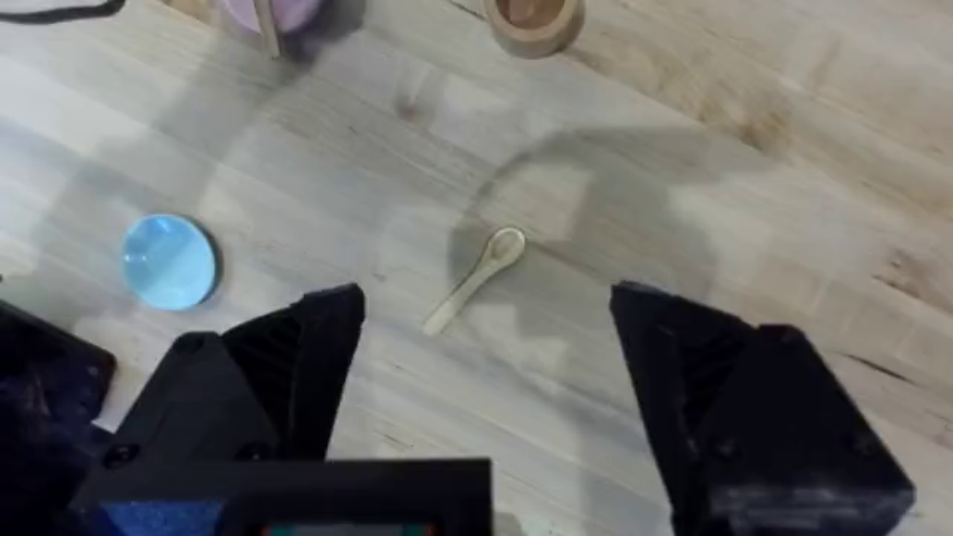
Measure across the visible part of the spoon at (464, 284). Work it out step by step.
Actual size ≈ 10.9 cm
Edges: (423, 323), (522, 231)
Apparent size = sqrt((522 - 423)^2 + (323 - 231)^2) = 135 px
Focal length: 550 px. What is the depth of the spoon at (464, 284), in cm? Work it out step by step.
Depth = focal length * actual size / apparent size = 550 * 10.9 / 135 = 44.4 cm
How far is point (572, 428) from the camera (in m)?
0.444
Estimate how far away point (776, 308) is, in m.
0.412
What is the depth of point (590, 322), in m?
0.427
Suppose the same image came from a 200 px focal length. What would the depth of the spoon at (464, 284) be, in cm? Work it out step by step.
Depth = focal length * actual size / apparent size = 200 * 10.9 / 135 = 16.1 cm
